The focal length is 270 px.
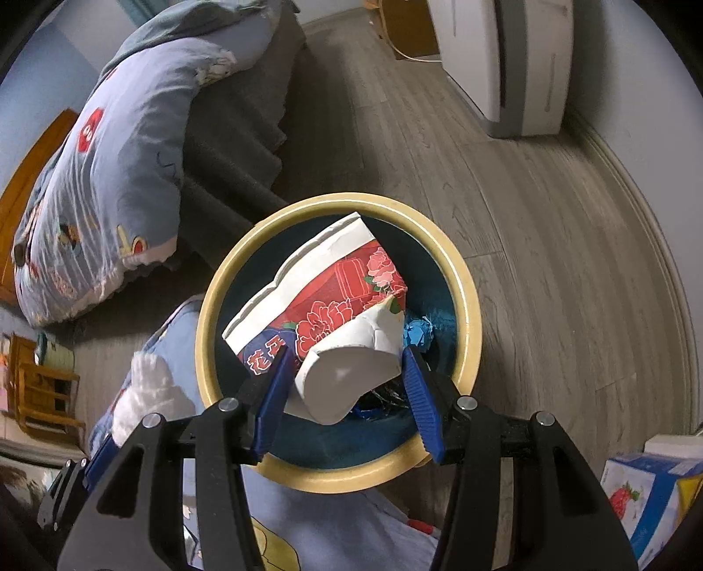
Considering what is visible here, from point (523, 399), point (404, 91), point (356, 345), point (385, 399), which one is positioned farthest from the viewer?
point (404, 91)

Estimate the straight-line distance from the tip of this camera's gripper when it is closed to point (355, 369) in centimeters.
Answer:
2.5

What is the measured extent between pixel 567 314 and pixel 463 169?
37.6 cm

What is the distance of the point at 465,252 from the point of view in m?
0.459

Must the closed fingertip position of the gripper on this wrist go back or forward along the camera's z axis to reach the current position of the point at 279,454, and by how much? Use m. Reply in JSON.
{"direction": "forward", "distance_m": 0.060}

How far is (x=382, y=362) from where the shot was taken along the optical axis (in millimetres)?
107

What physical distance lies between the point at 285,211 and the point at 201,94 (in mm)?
287

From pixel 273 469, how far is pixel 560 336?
45.9 cm

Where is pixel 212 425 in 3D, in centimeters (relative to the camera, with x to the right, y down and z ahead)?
(-3.8, 3.9, 6.3)

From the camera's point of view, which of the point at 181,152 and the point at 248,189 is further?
the point at 248,189

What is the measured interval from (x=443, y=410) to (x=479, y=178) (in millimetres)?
572

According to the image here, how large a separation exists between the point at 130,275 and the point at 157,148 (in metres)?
0.456

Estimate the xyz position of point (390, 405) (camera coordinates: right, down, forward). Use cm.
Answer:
(5.1, 14.1, 30.0)

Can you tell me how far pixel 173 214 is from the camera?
238 millimetres

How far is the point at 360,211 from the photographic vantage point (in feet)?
0.793

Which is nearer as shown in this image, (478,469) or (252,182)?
(478,469)

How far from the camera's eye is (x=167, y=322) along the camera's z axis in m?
0.312

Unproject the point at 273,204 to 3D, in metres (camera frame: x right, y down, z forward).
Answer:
(-0.125, -0.140, 0.428)

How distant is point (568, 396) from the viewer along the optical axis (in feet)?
1.007

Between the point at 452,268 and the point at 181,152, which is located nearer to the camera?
the point at 452,268

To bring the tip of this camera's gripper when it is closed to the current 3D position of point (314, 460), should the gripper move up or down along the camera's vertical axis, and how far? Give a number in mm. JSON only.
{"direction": "down", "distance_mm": 100}

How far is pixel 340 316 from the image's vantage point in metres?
0.122

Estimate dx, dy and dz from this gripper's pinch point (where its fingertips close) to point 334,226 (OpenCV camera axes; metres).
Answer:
(-0.008, -0.067, 0.005)

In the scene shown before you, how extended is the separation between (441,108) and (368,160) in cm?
29.9

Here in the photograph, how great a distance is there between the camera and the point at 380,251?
12.9 centimetres

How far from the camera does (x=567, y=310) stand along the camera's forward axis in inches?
14.03

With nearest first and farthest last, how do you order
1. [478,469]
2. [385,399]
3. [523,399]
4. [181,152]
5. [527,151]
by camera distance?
[478,469] → [181,152] → [385,399] → [523,399] → [527,151]
